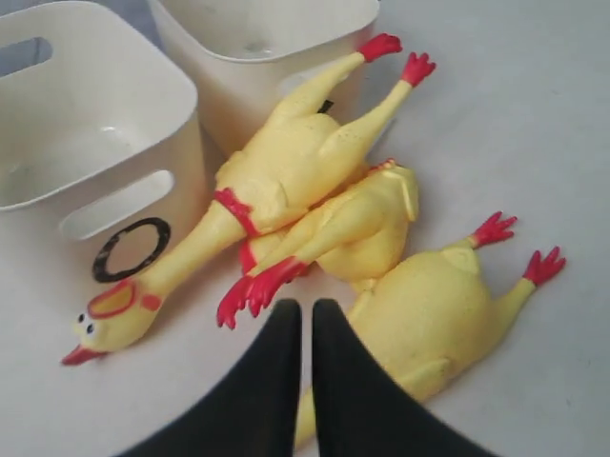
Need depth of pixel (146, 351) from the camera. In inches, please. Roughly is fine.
14 in
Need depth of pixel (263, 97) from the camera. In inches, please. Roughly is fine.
16 in
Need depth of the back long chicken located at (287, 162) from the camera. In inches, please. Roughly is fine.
15 in
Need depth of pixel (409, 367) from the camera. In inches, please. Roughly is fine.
12 in
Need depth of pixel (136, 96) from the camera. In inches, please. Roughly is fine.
19 in
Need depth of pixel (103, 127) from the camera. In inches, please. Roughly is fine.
21 in
